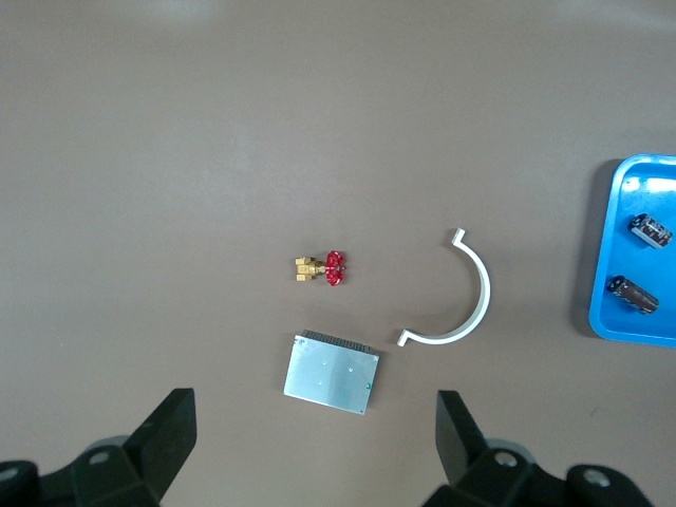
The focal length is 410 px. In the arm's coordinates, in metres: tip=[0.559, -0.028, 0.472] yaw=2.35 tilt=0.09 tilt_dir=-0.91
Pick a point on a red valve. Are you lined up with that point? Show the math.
Red valve: pixel (334, 259)
Where the gripper would land: (364, 274)
Error right in the picture ~ -0.043 m
Error up in the picture ~ 0.027 m
Picture right, in the arm's axes = (cos(yaw), sin(yaw)) = (cos(2.35), sin(2.35)) = (-0.703, 0.711)
Picture up, in the arm's axes = (-sin(yaw), cos(yaw)) = (-0.711, -0.703)
Move = error right * picture right + error up * picture up = -0.043 * (-0.703, 0.711) + 0.027 * (-0.711, -0.703) = (0.011, -0.050) m
New position = tip + move = (0.559, -0.028) + (0.011, -0.050) = (0.570, -0.078) m
Length of the move = sqrt(0.011**2 + (-0.050)**2) = 0.051 m
Lined up (within 0.02 m)? 0.051 >= 0.02, so no
